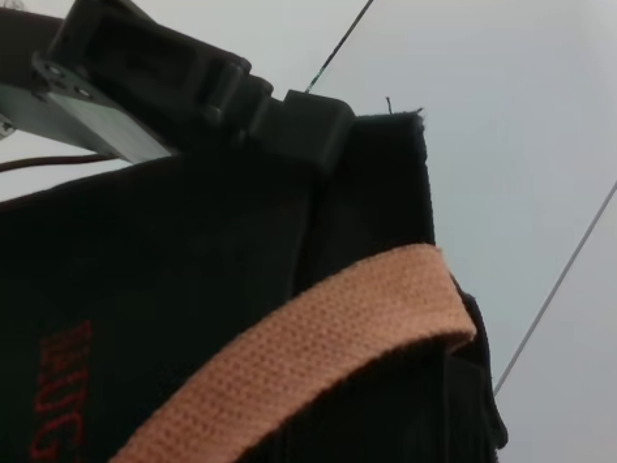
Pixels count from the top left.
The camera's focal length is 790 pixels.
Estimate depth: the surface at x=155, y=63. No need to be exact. 19 cm
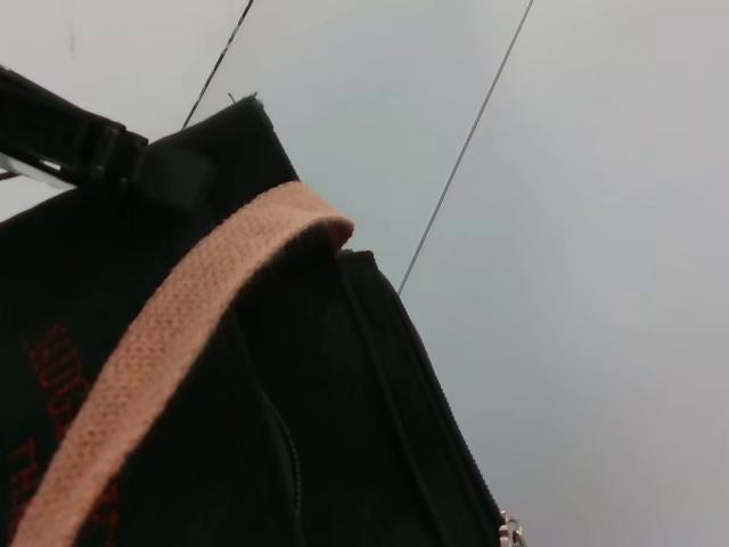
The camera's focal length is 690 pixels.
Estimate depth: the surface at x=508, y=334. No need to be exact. 54 cm
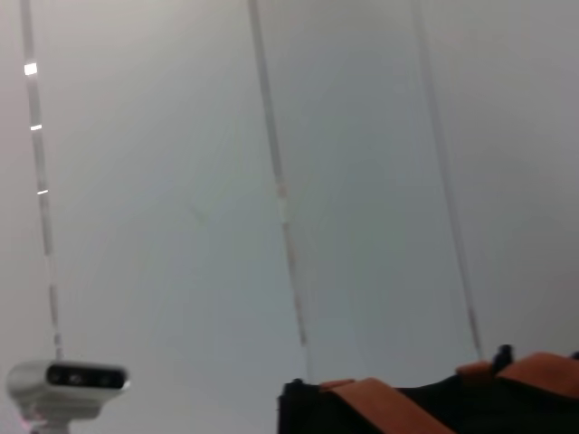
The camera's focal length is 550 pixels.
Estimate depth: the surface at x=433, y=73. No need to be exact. 68 cm
